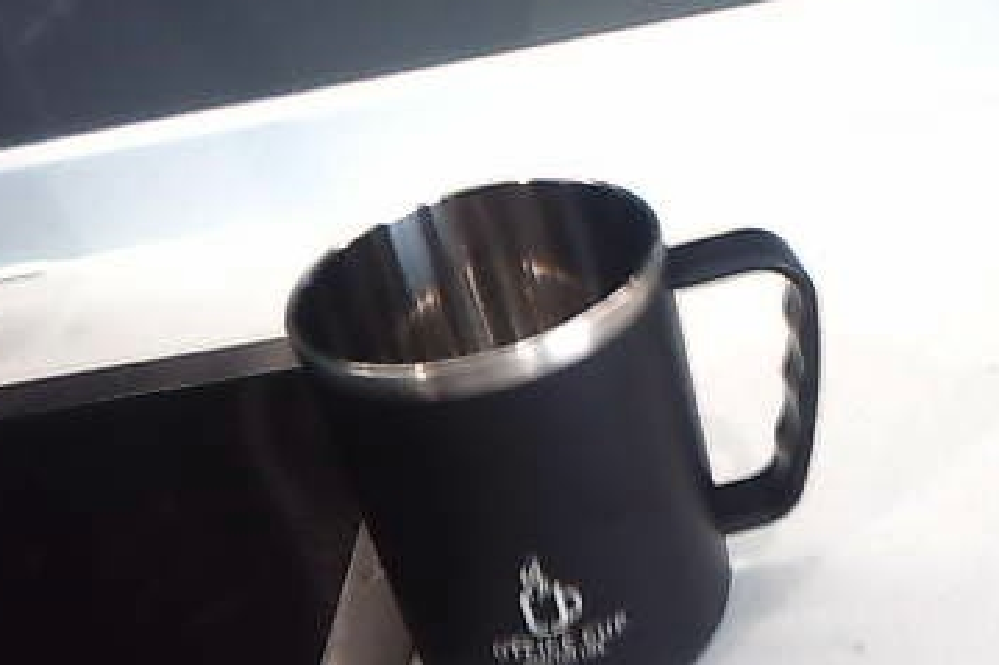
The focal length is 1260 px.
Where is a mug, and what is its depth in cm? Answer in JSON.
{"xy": [530, 452], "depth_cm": 25.5}
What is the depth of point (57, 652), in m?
0.517
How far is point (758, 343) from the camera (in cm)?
42.8
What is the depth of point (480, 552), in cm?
26.8
